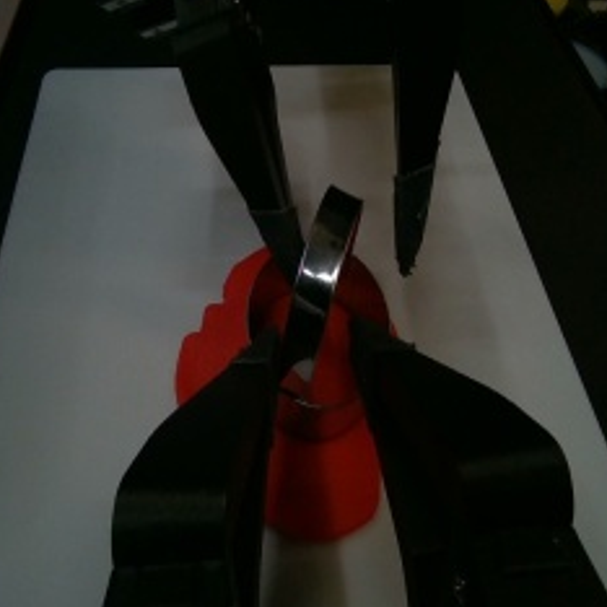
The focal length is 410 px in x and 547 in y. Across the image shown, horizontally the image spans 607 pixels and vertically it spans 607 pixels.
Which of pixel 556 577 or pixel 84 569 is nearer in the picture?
pixel 556 577

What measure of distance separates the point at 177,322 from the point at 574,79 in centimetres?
25.4

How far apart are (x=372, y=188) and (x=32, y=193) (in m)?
0.152

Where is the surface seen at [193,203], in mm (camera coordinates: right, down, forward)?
(-49, -33, 180)

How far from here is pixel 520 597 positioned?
6.5 cm

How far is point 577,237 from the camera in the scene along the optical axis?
199mm

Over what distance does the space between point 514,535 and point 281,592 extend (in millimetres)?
83

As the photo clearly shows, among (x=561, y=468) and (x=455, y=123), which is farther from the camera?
(x=455, y=123)

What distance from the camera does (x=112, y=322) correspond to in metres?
0.157

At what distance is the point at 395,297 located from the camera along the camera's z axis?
0.174 metres

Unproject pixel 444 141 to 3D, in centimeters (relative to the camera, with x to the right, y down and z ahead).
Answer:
(7.4, -6.4, 21.1)

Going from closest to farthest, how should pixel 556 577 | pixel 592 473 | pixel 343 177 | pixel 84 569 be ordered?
pixel 556 577
pixel 84 569
pixel 592 473
pixel 343 177

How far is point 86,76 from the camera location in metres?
0.200

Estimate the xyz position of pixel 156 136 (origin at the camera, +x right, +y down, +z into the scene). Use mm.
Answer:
(-70, -60, 191)

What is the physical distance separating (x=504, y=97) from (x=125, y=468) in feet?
0.779

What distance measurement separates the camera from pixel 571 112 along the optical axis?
23.2 centimetres

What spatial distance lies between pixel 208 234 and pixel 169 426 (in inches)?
3.70

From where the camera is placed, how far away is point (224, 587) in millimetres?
74

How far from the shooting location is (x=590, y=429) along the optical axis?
16.2 centimetres

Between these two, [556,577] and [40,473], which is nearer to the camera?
[556,577]

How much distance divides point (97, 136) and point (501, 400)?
187 mm

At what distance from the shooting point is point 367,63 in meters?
0.225

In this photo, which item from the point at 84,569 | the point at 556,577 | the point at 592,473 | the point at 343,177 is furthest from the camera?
the point at 343,177
